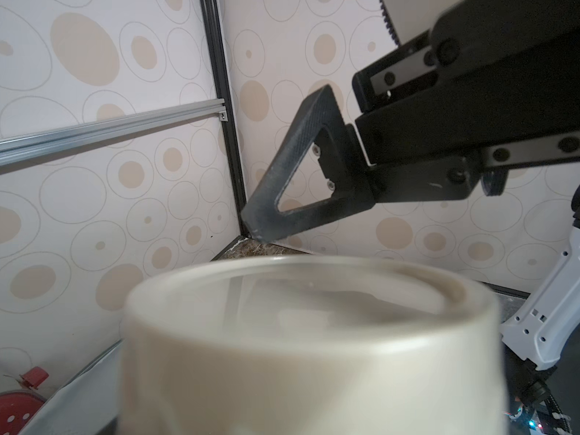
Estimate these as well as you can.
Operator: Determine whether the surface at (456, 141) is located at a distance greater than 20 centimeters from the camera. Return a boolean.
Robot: False
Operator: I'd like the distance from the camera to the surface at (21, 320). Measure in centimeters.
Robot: Close to 47.3 centimeters.
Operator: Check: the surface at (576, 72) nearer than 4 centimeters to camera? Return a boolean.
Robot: False
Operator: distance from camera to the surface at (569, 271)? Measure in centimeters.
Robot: Somewhere near 29.1 centimeters.
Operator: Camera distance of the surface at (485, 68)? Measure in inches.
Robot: Around 3.2 inches.
